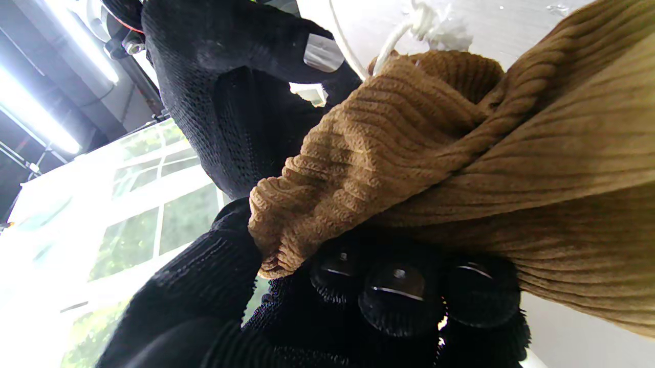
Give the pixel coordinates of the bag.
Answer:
(460, 168)

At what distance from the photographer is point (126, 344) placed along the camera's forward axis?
72 mm

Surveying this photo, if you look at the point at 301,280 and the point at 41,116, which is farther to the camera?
the point at 41,116

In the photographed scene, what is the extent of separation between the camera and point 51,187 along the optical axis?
100.9 centimetres

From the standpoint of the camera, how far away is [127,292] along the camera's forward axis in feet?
1.967

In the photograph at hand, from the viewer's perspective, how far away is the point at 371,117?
8.6cm

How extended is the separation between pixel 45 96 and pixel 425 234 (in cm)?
375.7

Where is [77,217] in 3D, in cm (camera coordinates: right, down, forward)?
(-74.0, 6.6, 84.4)

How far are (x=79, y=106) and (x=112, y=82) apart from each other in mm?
496

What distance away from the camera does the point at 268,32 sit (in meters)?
0.128

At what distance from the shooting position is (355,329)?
0.109 meters

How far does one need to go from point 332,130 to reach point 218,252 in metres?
0.056

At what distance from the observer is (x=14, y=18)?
2.260 m

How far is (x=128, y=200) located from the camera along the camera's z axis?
33.38 inches

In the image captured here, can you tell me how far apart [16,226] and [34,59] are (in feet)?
8.768

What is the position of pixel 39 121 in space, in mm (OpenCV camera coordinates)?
(-2402, -637, 2356)

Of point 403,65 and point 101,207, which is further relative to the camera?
point 101,207

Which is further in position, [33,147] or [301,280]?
[33,147]
